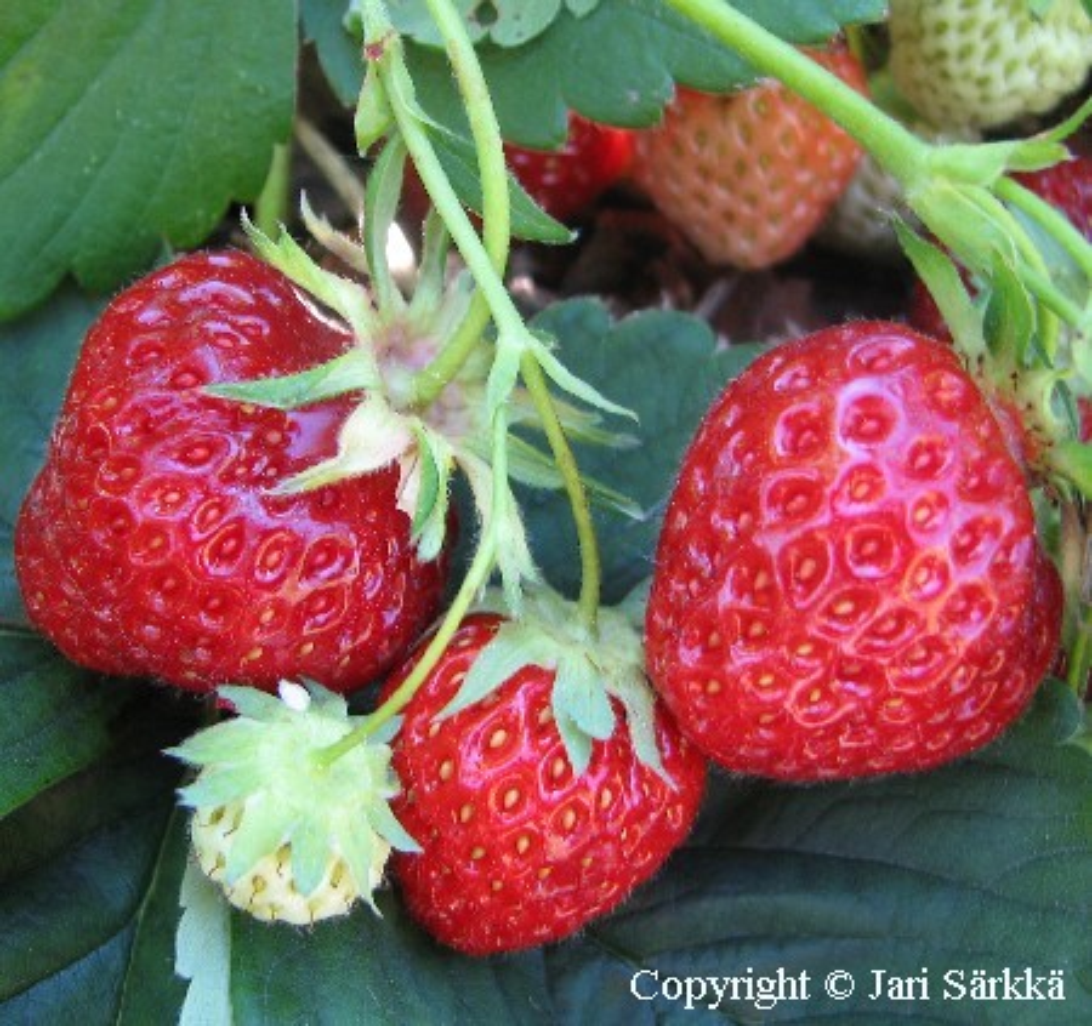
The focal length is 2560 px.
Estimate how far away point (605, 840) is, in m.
0.210
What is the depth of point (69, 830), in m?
0.229
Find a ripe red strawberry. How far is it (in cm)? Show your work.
Pixel: (850, 566)
Opposite edges: (821, 774), (884, 323)
Size in pixels = √((884 - 821)² + (774 - 323)²) = 455 px
Real size ≈ 3.6 cm
Distance = focal length · real size / size in pixels = 2560 · 3.6 / 455 = 20.3 cm
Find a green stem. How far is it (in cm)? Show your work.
Pixel: (447, 622)
Opposite edges: (328, 765), (505, 420)
Size in pixels = √((505 - 328)² + (765 - 420)²) = 388 px
Real size ≈ 2.9 cm
Distance = focal length · real size / size in pixels = 2560 · 2.9 / 388 = 19.1 cm
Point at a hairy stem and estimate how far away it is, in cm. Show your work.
Pixel: (571, 488)
Opposite edges: (530, 352), (593, 629)
Size in pixels = √((593 - 530)² + (629 - 352)²) = 284 px
Real size ≈ 2.2 cm
Distance = focal length · real size / size in pixels = 2560 · 2.2 / 284 = 19.8 cm
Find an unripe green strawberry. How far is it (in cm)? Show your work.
Pixel: (292, 806)
Opposite edges: (241, 687), (333, 915)
Size in pixels = √((333 - 241)² + (915 - 687)²) = 246 px
Real size ≈ 1.9 cm
Distance = focal length · real size / size in pixels = 2560 · 1.9 / 246 = 19.8 cm
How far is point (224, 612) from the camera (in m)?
0.206
